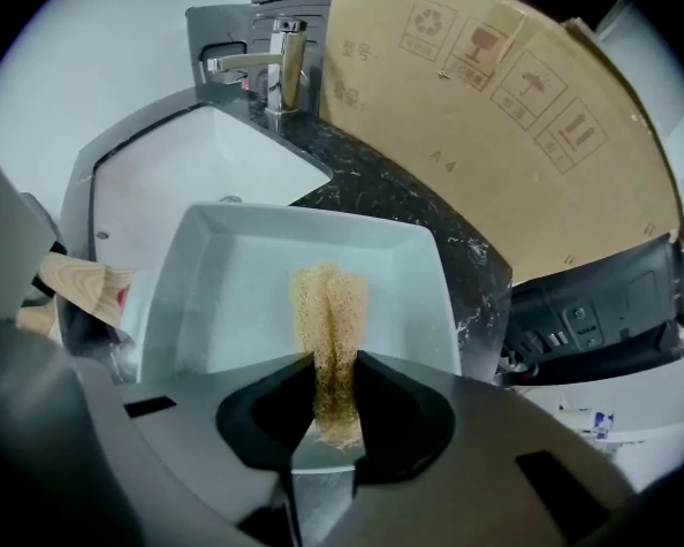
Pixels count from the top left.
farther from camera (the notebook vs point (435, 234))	No notebook visible.
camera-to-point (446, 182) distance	212 mm.
